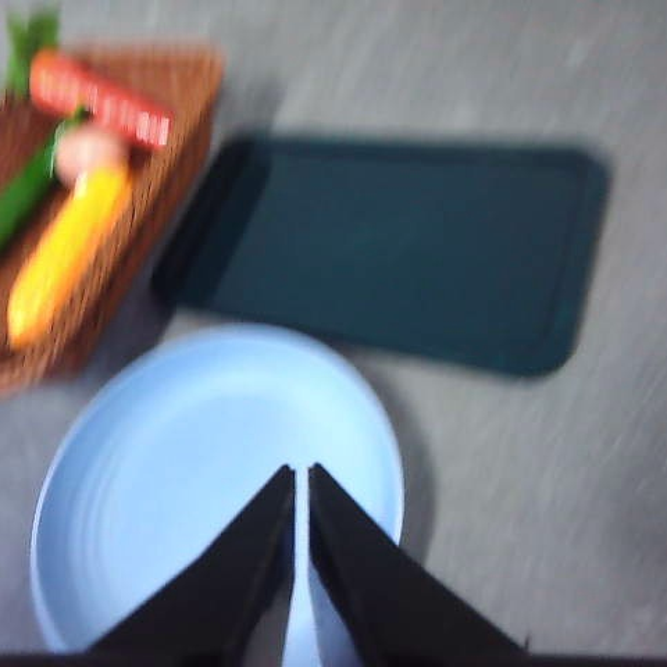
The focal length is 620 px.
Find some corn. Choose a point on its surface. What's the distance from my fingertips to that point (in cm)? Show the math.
Where the fingertips would meet: at (303, 482), depth ≈ 12.3 cm
Corn: at (67, 249), depth ≈ 41.5 cm
Ahead = object depth - fingertip depth = 41.5 - 12.3 = 29.2 cm
Right of the fingertips ≈ -15.4 cm
Down from the fingertips ≈ -8.4 cm
Straight-line distance = √(ahead² + right² + down²) = √(29.2² + (-15.4)² + (-8.4)²) = 34.1 cm
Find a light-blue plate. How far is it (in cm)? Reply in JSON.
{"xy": [184, 437], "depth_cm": 36.9}
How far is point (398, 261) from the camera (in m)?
0.376
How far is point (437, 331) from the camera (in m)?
0.346
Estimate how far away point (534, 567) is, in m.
0.278
